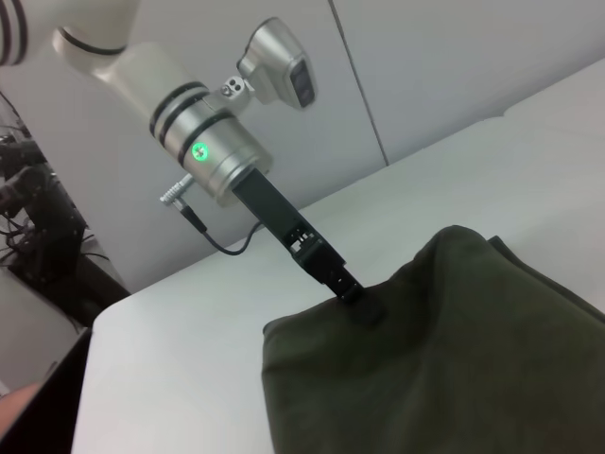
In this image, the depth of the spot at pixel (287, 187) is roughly 786 mm.
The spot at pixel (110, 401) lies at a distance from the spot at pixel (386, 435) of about 293 mm.
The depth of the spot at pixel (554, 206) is 526 mm.
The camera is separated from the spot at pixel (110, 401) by 536 mm.
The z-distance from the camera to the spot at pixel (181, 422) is 464 mm.
